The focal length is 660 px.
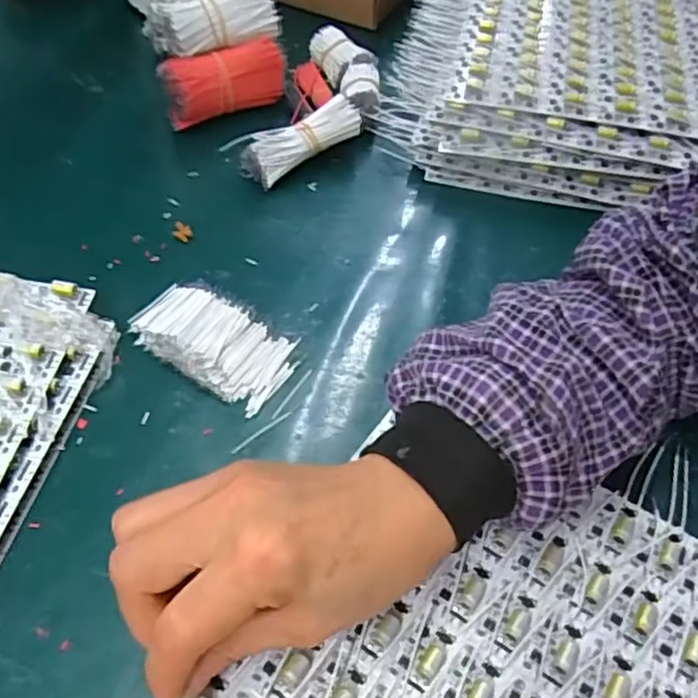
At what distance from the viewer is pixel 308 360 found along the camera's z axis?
383 millimetres

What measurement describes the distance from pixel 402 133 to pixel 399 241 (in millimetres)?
102

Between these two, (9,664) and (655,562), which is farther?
(655,562)

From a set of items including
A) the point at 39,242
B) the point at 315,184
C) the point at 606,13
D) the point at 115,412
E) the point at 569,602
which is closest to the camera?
the point at 569,602

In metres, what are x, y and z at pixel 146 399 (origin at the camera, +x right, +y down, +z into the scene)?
(-0.109, 0.027, 0.360)

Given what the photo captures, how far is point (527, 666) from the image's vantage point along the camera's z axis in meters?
0.281

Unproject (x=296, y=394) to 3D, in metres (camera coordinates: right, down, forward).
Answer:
(-0.029, 0.025, 0.366)

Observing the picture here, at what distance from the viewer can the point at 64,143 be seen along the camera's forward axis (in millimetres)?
502

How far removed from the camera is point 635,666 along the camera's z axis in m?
0.283

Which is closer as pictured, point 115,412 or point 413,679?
point 413,679

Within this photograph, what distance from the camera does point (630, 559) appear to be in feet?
1.023

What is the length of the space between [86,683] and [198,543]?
3.56 inches

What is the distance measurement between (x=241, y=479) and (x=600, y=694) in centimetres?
17.5

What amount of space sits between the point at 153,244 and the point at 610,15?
0.412 metres

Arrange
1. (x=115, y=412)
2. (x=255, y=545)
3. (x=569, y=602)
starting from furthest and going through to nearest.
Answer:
(x=115, y=412) > (x=569, y=602) > (x=255, y=545)

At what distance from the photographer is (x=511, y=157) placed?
46.9cm

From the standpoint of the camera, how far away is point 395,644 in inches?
11.16

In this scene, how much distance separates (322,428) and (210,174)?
0.233 meters

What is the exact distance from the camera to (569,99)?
461mm

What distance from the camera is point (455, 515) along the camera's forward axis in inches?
10.60

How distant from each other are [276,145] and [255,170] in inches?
0.90

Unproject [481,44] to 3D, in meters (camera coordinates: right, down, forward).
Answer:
(0.101, -0.232, 0.506)

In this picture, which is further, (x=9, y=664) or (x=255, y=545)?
(x=9, y=664)
